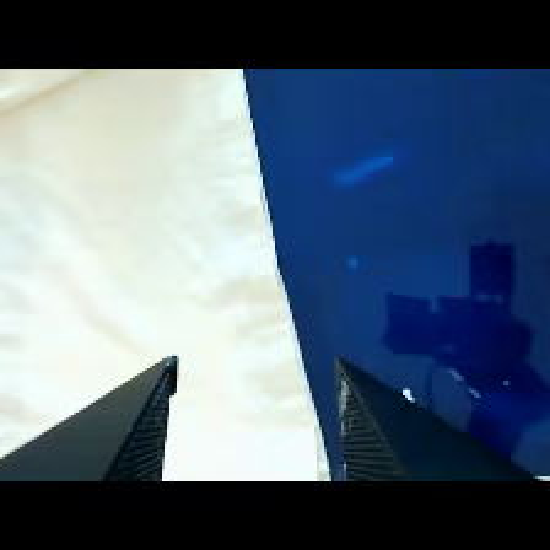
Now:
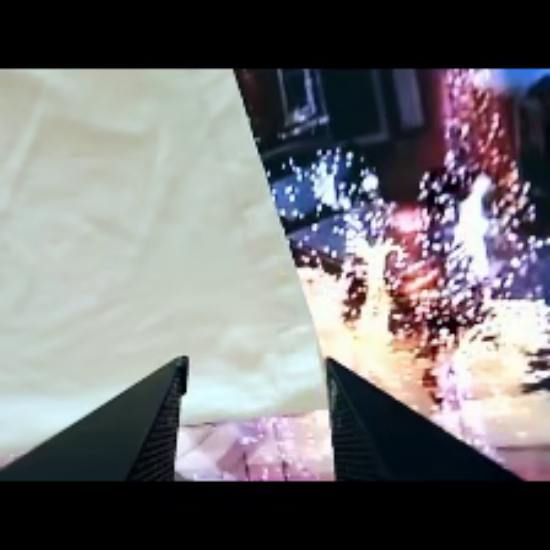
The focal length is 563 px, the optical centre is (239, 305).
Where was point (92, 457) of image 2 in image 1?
on the gripper
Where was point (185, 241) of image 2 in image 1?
[261, 296]
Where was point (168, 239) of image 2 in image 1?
[245, 294]
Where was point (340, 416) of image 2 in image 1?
on the gripper
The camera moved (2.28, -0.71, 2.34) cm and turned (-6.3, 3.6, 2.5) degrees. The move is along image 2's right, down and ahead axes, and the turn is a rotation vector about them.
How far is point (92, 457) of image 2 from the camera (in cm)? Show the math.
In image 1: it moves with the camera, so can't triangulate
Estimated depth ≈ 10.7 cm
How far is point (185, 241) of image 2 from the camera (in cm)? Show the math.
In image 1: (261, 296)
Lens distortion: small
With the camera's turn undone = (261, 296) rotated by (6.3, -3.6, -2.5) degrees = (224, 234)
Shift in x = 224 - 185 = 39 px
Pixels from centre = 224 - 239 = -15 px
Depth = (focal length × move right - pixels from centre × move ahead) / shift = (563 × 2.28 - (-15) × 2.34) / 39 = (1283.64 - (-35.1)) / 39 = 1318.74 / 39 = 33.8 cm
